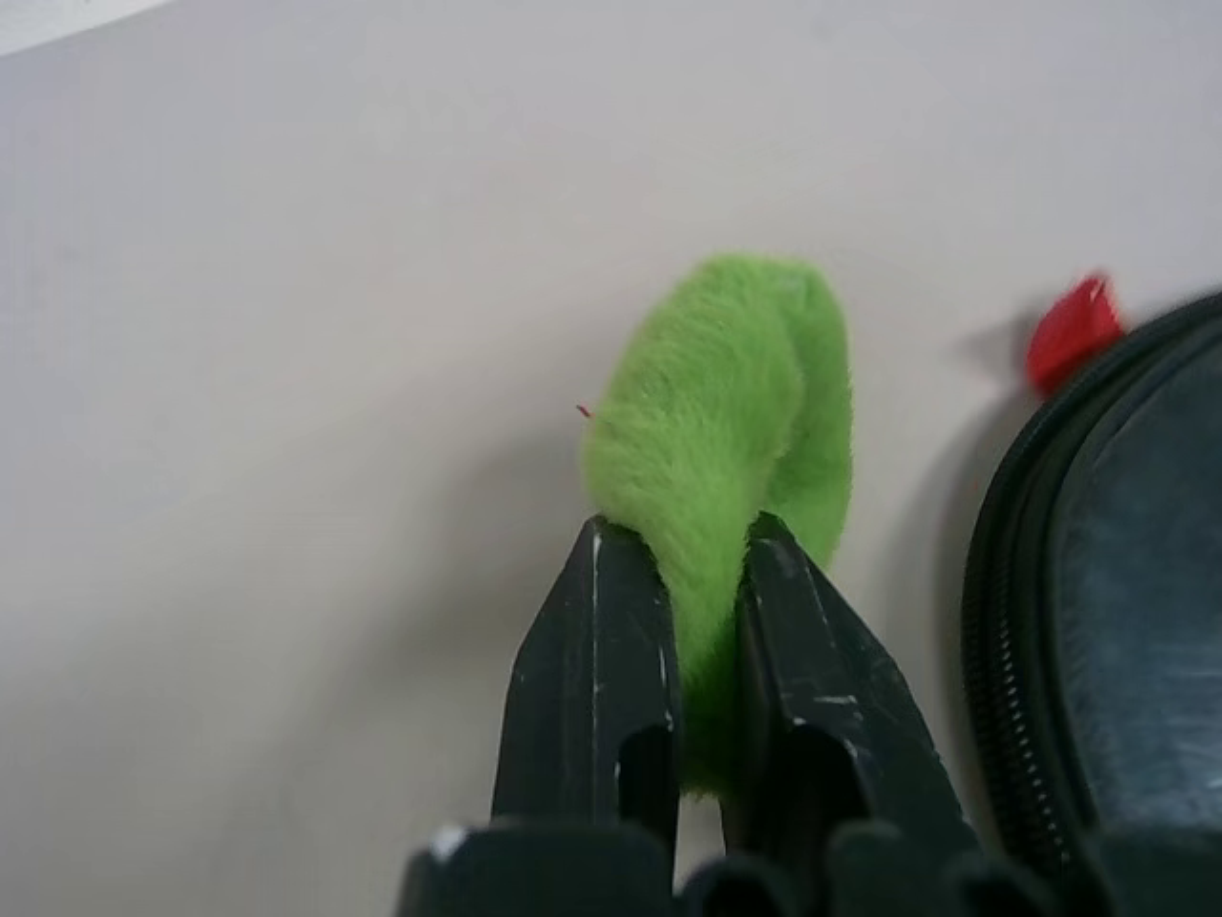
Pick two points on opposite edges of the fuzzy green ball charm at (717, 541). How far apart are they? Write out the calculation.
Actual size ~ 6.1 cm
Edge pixels: (717, 256), (717, 793)
Apparent size = 793 - 256 = 537 px
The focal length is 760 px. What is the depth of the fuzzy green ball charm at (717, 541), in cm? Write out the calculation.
Distance = focal length * actual size / apparent size = 760 * 6.1 / 537 = 8.6 cm
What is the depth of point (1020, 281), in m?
0.169
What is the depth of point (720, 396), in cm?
8.4
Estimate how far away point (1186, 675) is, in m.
0.116
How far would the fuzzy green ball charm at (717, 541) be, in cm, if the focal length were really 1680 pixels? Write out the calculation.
Distance = focal length * actual size / apparent size = 1680 * 6.1 / 537 = 19.1 cm
